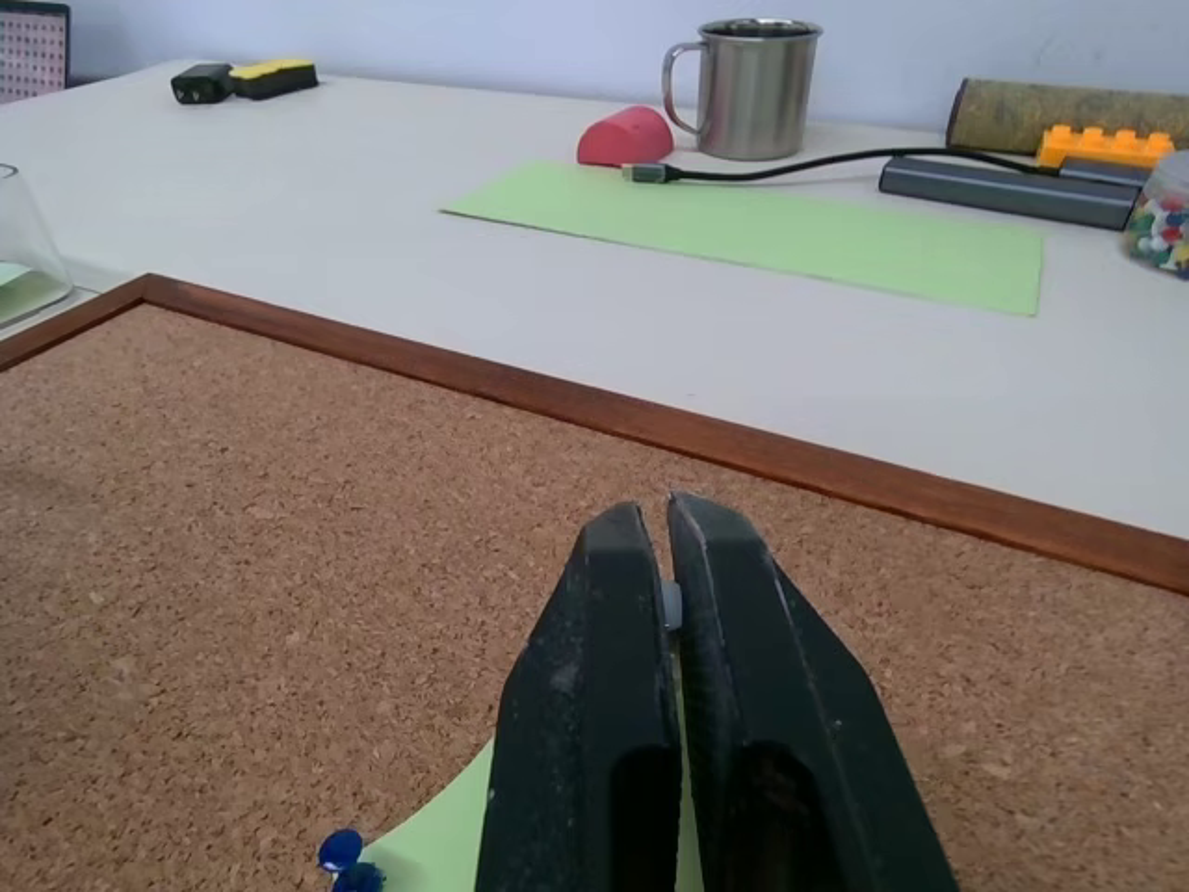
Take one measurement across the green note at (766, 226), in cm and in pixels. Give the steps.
Physical size ≈ 28.8 cm
Edge pixels: (496, 181), (1039, 272)
Size in pixels = sqrt((1039 - 496)^2 + (272 - 181)^2) = 551 px
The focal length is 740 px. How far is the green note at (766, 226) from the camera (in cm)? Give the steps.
Distance = focal length * physical size / size in pixels = 740 * 28.8 / 551 = 38.7 cm
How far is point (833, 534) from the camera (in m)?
0.18
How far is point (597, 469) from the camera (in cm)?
20.3
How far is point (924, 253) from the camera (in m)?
0.34
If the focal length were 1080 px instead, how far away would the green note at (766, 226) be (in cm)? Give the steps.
Distance = focal length * physical size / size in pixels = 1080 * 28.8 / 551 = 56.5 cm
